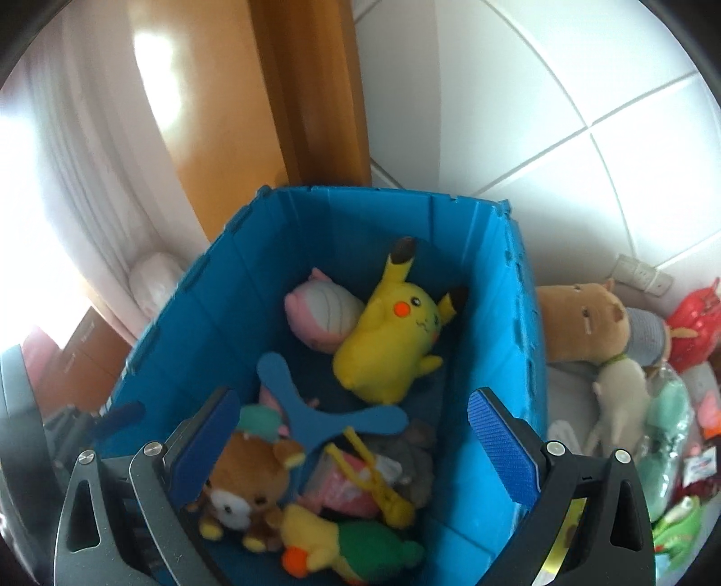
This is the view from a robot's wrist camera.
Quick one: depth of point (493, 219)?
~0.356 m
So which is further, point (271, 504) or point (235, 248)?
point (235, 248)
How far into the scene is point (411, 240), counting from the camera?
~0.428 m
